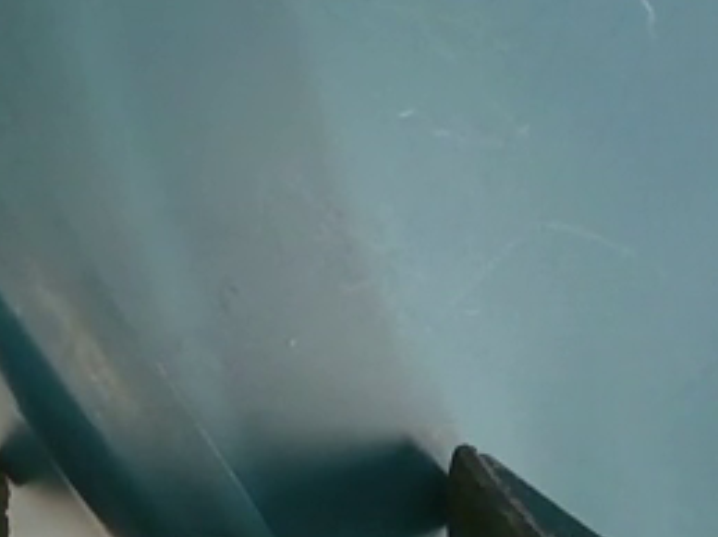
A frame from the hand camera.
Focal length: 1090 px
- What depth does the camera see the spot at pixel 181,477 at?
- ~12.3 cm
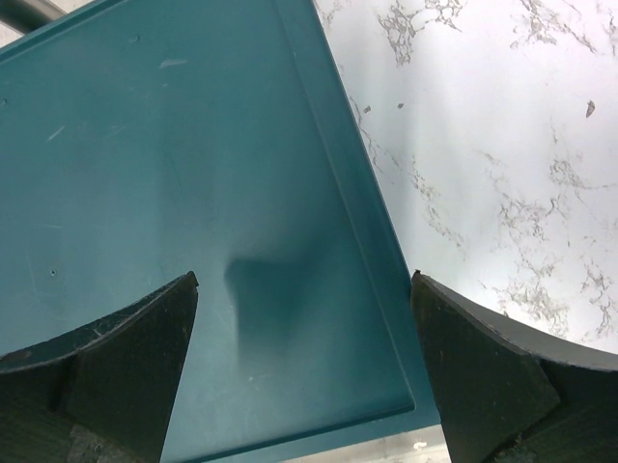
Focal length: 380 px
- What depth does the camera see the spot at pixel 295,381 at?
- ~16.2 cm
